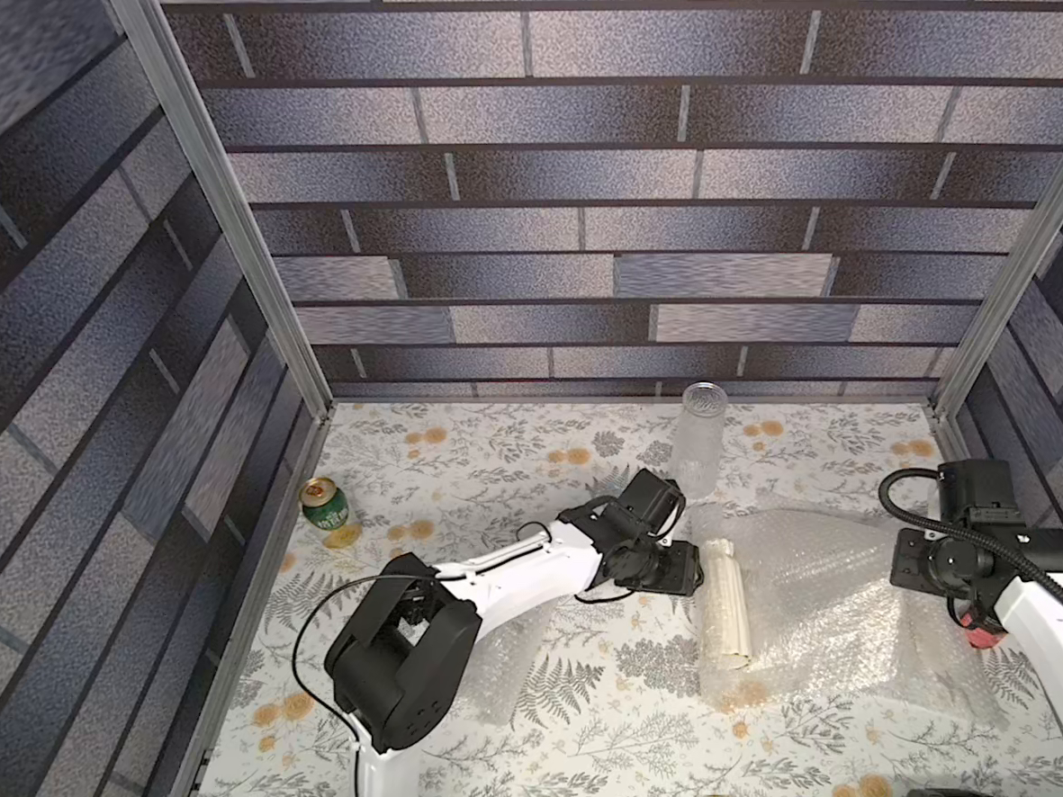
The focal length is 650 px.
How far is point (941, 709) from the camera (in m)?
0.87
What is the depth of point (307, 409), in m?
1.25
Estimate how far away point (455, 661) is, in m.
0.50
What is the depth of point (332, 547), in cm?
102.4
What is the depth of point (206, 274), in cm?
92.5
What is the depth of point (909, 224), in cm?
100.6
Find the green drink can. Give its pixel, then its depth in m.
(325, 505), 0.954 m
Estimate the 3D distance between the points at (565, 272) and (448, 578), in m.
0.68
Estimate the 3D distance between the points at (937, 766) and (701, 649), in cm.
32.6
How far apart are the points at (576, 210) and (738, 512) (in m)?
0.54
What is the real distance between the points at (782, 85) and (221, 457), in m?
0.94
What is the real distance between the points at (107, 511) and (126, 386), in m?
0.15
